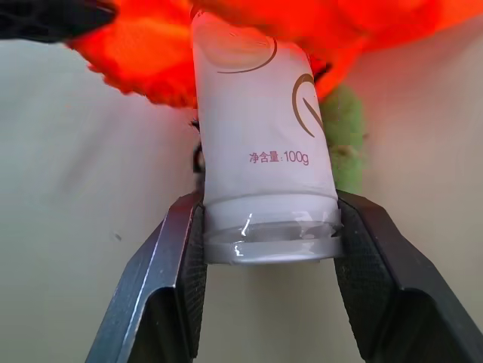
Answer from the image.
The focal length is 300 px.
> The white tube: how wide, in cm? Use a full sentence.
The physical width of the white tube comes out to 3.8cm.
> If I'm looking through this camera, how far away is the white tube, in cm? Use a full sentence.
From the look of it, the white tube is 8.1cm from the camera.
